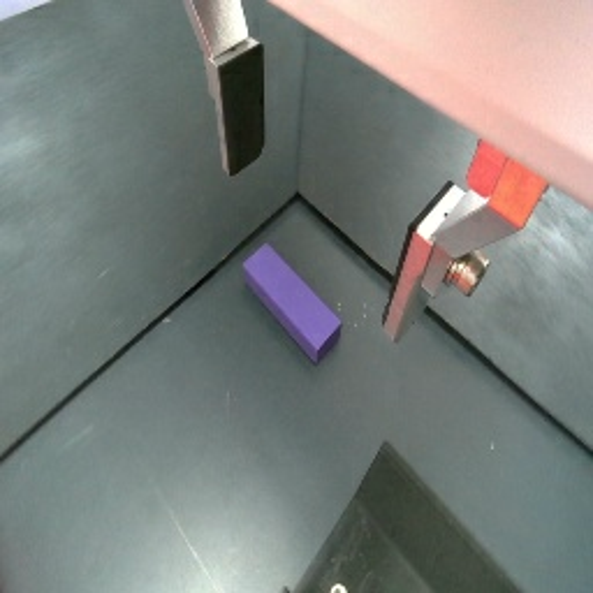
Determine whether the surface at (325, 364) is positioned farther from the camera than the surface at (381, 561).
yes

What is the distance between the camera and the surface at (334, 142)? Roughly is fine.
39 cm

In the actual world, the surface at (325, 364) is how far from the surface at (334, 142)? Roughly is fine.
18 cm

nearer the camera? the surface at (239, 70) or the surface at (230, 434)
the surface at (239, 70)

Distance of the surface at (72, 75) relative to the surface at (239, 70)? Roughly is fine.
24 cm

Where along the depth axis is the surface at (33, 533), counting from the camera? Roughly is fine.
26 cm

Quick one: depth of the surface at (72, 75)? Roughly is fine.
29 cm

